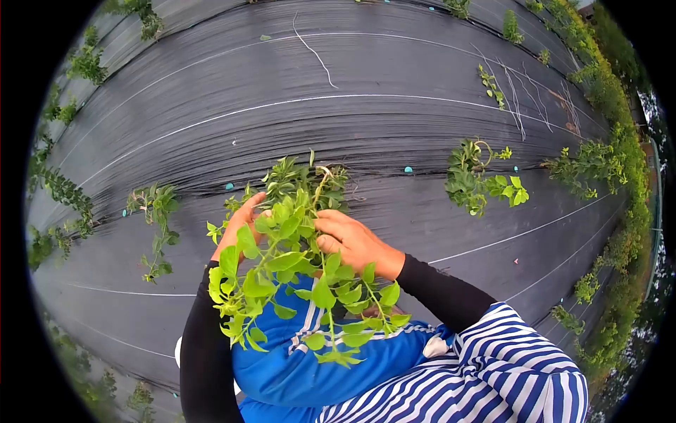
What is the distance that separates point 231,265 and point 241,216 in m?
0.211

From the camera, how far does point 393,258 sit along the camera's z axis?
1.029 feet

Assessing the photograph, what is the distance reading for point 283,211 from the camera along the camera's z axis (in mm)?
255

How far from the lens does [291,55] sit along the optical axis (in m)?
0.599

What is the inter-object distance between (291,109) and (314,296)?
60.7cm

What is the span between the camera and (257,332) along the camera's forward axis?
203 millimetres

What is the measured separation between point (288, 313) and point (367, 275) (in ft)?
0.386

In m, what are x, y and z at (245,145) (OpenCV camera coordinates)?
(-0.336, -0.222, 0.595)

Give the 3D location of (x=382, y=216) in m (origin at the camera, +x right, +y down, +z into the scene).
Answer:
(0.098, 0.004, 0.700)

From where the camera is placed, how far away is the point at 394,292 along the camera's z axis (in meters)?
0.257

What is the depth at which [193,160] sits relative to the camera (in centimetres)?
58.2

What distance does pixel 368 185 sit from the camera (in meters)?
0.687

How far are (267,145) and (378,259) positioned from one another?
50.8 cm

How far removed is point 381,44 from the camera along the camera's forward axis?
2.183ft

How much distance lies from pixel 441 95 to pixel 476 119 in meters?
0.176

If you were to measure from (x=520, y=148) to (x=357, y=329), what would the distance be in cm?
103.8

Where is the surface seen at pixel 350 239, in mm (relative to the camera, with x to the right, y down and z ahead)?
(-3, 34, 315)

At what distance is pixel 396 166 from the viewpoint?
0.703 m
